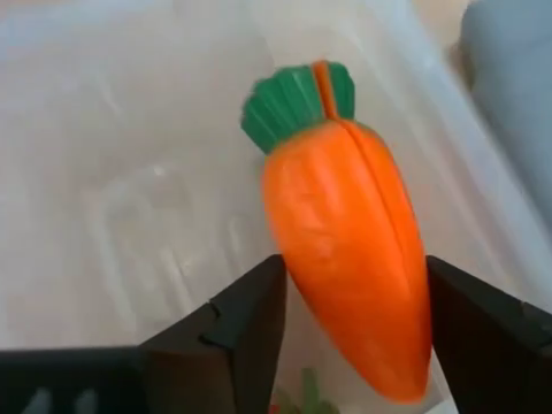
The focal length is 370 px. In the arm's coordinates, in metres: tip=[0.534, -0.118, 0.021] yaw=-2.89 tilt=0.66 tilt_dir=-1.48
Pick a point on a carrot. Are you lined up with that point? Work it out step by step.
Carrot: at (343, 259)
Going straight down, the gripper lands at: (357, 275)
Error right in the picture ≈ -0.007 m
Error up in the picture ≈ 0.001 m
Picture right, in the arm's axes = (cos(yaw), sin(yaw)) = (cos(-2.89), sin(-2.89)) = (-0.969, -0.249)
Picture up, in the arm's axes = (-sin(yaw), cos(yaw)) = (0.249, -0.969)
Move = error right · picture right + error up · picture up = -0.007 · (-0.969, -0.249) + 0.001 · (0.249, -0.969) = (0.007, 0.001) m
Goal = tip + move = (0.534, -0.118) + (0.007, 0.001) = (0.541, -0.117) m
Distance to move = √(0.007² + 0.001²) = 0.007 m
Lined up (within 0.02 m)? 0.007 < 0.02, so yes
